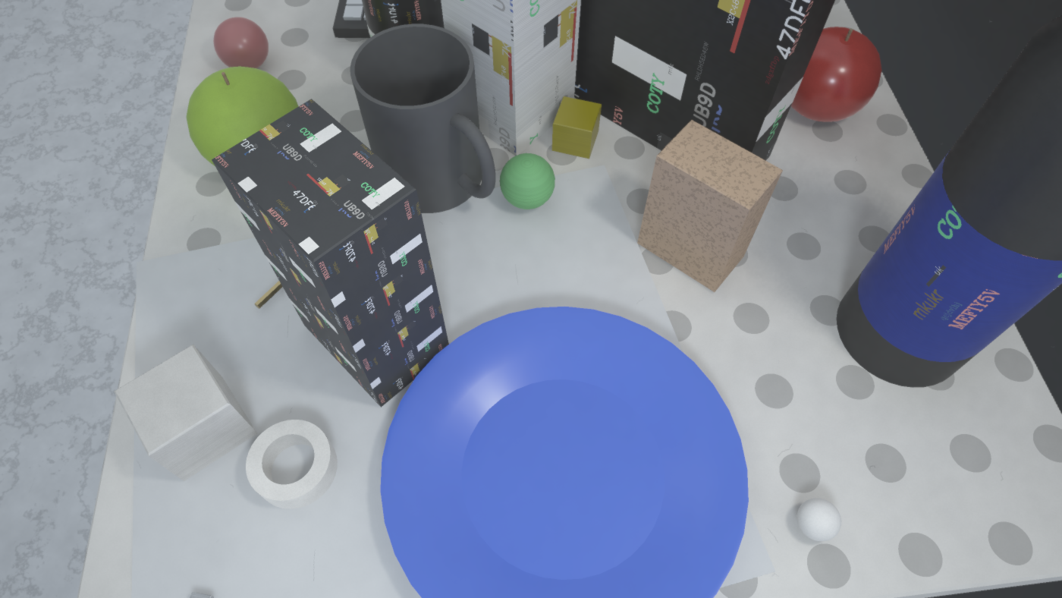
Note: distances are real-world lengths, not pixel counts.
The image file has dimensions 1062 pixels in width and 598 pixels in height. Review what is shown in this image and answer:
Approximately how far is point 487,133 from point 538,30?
0.112 m

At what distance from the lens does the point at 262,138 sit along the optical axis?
0.369 meters

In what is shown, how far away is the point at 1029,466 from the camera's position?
0.463m

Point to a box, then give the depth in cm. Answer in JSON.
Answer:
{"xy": [705, 203], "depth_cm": 46.6}

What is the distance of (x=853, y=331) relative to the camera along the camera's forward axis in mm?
491

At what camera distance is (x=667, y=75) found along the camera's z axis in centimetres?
53.8

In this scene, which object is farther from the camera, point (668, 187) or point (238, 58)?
point (238, 58)

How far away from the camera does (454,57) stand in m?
0.523

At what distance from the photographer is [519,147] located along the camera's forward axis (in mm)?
591

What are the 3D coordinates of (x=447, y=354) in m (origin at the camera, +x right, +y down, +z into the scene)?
(-0.056, 0.037, 0.480)

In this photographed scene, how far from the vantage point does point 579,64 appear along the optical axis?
1.952 feet

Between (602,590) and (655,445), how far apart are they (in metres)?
0.097

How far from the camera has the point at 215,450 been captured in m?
0.453

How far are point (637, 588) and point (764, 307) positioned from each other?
8.75 inches

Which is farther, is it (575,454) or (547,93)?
(547,93)

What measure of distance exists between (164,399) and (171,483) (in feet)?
0.207

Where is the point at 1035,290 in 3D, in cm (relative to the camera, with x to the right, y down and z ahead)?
(26.8, -0.5, 38.2)

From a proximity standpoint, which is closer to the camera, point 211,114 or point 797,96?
point 211,114

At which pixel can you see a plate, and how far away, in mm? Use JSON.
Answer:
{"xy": [563, 465], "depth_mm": 457}
